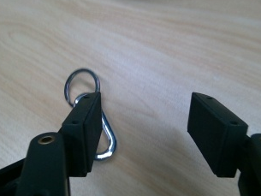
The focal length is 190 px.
Query: Could you tell me how far apart the point at (199, 85) and the point at (80, 27) really are? Write numbers in words.
Result: Four inches
Query: What distance is the point at (168, 184) from the camera at? Write numbers in words.
Result: Four inches
Query: How far is the point at (152, 174) located from the point at (211, 74)? Write numbers in words.
Result: Three inches
